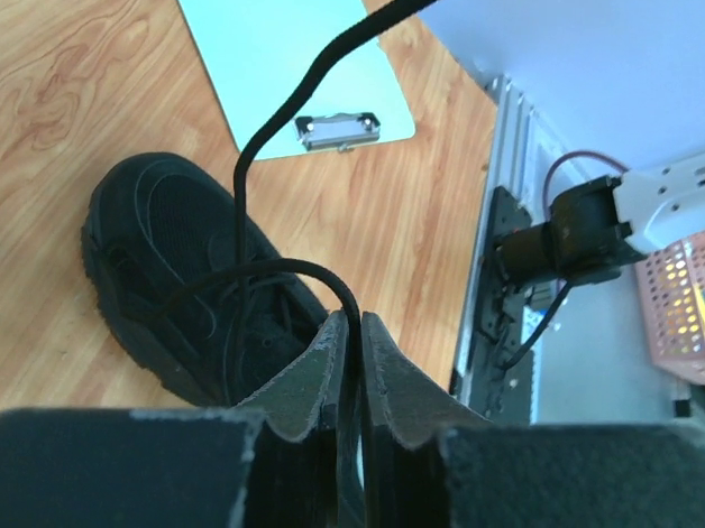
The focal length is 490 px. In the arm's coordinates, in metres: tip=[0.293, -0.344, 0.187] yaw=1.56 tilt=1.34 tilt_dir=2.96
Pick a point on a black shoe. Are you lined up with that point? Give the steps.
Black shoe: at (159, 222)
Where the gripper would land if it went straight down: (201, 375)
Error right in the picture: about -0.036 m
Error up in the picture: about 0.069 m
Picture right, in the arm's axes = (cos(yaw), sin(yaw)) = (cos(1.56), sin(1.56)) = (0.011, 1.000)
Picture up, in the arm's axes = (-sin(yaw), cos(yaw)) = (-1.000, 0.011)
Move = error right * picture right + error up * picture up = -0.036 * (0.011, 1.000) + 0.069 * (-1.000, 0.011) = (-0.069, -0.035) m
Goal = tip + move = (0.293, -0.344) + (-0.069, -0.035) = (0.224, -0.379) m
Distance to move = sqrt((-0.069)^2 + (-0.035)^2) = 0.077 m
Lined up (within 0.02 m)? 0.077 >= 0.02, so no
